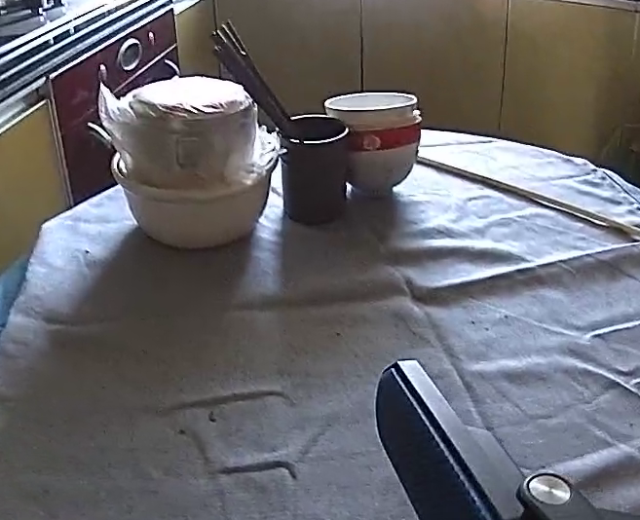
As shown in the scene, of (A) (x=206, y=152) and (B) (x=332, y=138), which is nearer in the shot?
(A) (x=206, y=152)

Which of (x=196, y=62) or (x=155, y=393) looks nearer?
(x=155, y=393)

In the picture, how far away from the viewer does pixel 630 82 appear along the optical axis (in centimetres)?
158.4

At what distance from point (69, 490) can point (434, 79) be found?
1.552 metres

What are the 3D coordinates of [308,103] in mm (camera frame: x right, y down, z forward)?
(-26, -459, 1737)

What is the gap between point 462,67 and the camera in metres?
1.645

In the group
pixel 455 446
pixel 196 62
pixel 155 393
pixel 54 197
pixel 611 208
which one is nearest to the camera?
pixel 455 446

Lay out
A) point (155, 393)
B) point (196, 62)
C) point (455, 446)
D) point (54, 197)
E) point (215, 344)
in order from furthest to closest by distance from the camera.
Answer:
1. point (196, 62)
2. point (54, 197)
3. point (215, 344)
4. point (155, 393)
5. point (455, 446)

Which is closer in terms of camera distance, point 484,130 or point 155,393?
point 155,393

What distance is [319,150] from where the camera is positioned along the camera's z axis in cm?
64.5

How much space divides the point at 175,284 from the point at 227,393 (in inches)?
6.26

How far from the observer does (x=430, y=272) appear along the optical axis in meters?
0.607

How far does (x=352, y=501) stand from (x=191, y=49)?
1.317 meters

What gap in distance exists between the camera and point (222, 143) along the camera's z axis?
581 millimetres

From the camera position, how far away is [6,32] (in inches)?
32.48

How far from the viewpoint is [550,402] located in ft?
1.506

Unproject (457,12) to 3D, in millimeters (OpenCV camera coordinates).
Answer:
(420, -677, 1570)

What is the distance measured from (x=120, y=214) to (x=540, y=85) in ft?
4.548

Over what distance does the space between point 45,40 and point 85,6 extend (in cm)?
28.4

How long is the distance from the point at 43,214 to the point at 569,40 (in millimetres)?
1490

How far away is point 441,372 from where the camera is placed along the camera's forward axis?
0.488 meters

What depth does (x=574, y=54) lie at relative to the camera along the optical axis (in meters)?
1.579

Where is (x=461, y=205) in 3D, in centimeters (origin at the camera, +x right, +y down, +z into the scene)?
(17.6, -6.3, 72.3)
